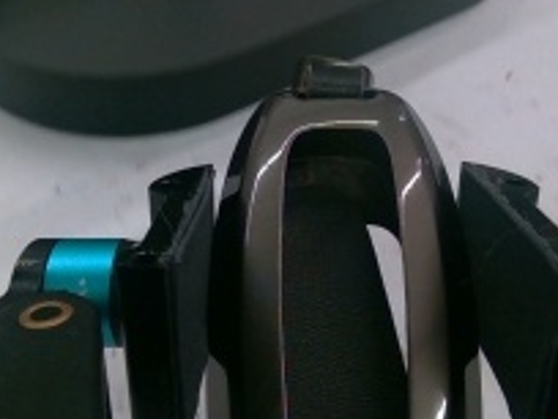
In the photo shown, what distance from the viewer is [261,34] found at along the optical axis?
0.275 metres

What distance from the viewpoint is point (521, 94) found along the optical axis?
0.856 feet

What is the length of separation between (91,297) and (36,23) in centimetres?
22.4

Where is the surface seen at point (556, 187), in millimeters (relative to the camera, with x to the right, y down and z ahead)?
(107, -8, 227)

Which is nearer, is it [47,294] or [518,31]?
[47,294]

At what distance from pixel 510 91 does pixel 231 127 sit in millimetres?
127

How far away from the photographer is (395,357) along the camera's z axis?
0.093 m

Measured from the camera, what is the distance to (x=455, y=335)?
3.69 inches

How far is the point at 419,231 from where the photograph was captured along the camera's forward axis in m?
0.100

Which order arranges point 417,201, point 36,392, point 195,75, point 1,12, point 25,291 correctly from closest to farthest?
point 36,392
point 25,291
point 417,201
point 195,75
point 1,12

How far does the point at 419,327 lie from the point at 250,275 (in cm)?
2.8

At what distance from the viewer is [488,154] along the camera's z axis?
0.235 metres

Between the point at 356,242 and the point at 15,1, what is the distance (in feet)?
0.786

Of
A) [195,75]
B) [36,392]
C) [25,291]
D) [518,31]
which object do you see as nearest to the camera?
[36,392]

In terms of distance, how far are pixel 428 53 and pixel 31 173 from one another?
18.0 centimetres

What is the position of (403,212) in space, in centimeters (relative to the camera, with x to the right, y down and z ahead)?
(2.1, 0.0, 10.2)

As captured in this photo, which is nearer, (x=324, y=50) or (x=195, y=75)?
(x=195, y=75)

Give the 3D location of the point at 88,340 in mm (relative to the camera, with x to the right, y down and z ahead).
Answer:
(-21, 15, 66)

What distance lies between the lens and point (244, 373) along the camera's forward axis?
3.51 inches

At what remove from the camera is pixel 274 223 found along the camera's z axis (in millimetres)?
100

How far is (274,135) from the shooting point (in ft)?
0.359

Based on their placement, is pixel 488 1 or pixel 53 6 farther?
pixel 488 1

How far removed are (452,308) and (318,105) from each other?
1.82 inches
